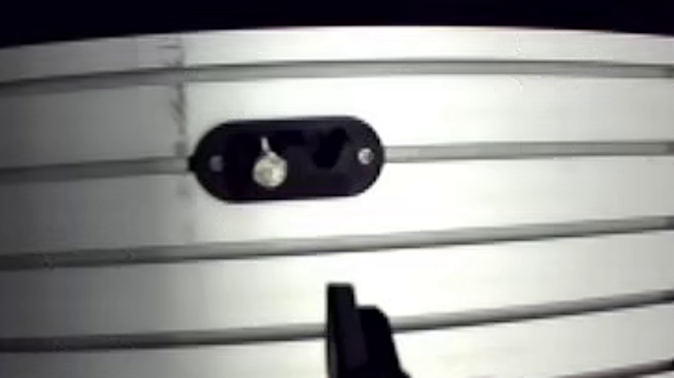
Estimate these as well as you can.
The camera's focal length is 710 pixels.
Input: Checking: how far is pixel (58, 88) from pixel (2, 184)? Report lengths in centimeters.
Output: ~6.4cm.
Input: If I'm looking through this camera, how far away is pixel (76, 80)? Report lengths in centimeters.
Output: ~38.2cm.
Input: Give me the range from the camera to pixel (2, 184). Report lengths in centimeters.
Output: ~37.4cm.
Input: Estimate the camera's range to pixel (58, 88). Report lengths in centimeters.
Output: ~38.1cm.
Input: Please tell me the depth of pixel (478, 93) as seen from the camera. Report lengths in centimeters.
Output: ~41.2cm.
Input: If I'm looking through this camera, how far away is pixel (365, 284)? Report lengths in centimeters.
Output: ~40.9cm.
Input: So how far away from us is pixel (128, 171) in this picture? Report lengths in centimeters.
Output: ~39.0cm.
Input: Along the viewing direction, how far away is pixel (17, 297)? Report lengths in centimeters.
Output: ~37.9cm.
